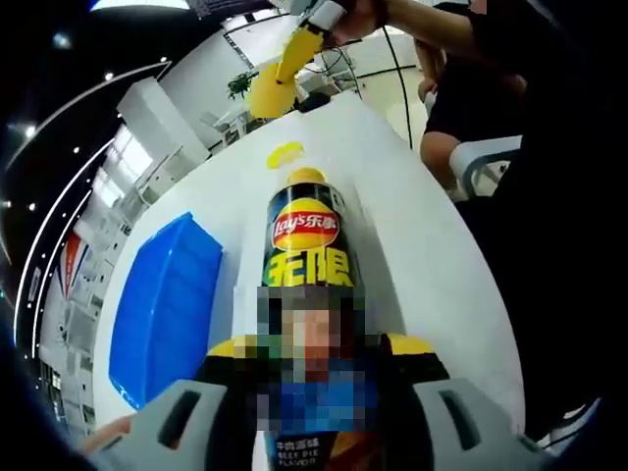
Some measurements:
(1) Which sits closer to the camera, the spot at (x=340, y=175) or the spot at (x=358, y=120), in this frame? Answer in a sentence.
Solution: When the spot at (x=340, y=175) and the spot at (x=358, y=120) are compared by distance to the camera, the closer is the spot at (x=340, y=175).
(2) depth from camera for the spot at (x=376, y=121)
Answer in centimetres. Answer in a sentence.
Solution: The distance between the lens and the spot at (x=376, y=121) is 31.2 cm.
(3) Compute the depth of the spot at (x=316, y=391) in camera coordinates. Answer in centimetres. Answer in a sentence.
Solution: Relative to the camera, the spot at (x=316, y=391) sits at a depth of 6.7 cm.
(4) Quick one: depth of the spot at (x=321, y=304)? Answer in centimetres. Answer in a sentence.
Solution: Relative to the camera, the spot at (x=321, y=304) sits at a depth of 9.1 cm.
